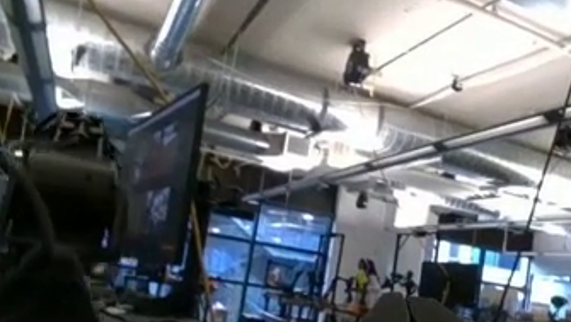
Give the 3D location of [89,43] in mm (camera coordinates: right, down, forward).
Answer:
(-1390, -833, 4299)

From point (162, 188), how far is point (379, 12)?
2599 millimetres

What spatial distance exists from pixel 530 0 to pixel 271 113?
97.05 inches

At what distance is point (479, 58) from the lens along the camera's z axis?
3730mm

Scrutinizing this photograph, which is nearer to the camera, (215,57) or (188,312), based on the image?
(188,312)

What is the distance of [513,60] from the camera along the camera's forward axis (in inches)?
143.43

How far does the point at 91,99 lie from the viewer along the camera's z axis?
5003 millimetres

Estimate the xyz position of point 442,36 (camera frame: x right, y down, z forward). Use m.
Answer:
(1.030, -0.811, 3.602)

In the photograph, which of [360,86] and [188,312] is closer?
[188,312]

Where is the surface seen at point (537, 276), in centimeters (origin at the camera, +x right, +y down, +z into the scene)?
(227.5, 103.7, 466.5)

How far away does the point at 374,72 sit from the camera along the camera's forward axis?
4278 millimetres

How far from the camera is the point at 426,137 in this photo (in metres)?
4.658

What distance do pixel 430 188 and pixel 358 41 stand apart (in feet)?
6.486

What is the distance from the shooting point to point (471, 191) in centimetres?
521.0

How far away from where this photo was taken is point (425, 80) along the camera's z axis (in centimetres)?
419.1

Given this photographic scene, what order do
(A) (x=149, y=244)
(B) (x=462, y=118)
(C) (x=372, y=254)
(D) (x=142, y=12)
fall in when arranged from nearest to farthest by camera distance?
(A) (x=149, y=244) < (D) (x=142, y=12) < (B) (x=462, y=118) < (C) (x=372, y=254)

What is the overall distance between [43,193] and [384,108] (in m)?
4.405

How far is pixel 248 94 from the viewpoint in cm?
449.1

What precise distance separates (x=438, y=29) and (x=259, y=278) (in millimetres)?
2918

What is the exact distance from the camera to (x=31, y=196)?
0.388 meters

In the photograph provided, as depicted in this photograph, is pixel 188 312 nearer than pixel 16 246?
No

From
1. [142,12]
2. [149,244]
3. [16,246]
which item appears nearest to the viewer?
[16,246]

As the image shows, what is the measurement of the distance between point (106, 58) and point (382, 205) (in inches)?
108.44
